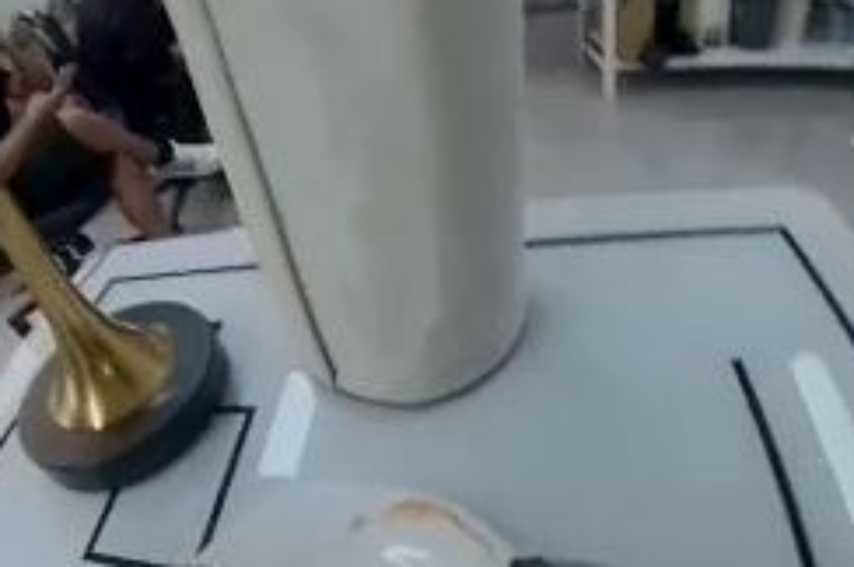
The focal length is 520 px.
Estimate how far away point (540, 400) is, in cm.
25.2
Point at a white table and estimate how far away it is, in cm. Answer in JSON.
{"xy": [729, 365], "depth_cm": 23.6}
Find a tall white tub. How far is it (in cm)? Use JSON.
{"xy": [365, 120], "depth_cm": 17.2}
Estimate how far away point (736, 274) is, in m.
0.275
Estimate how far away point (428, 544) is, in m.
0.200
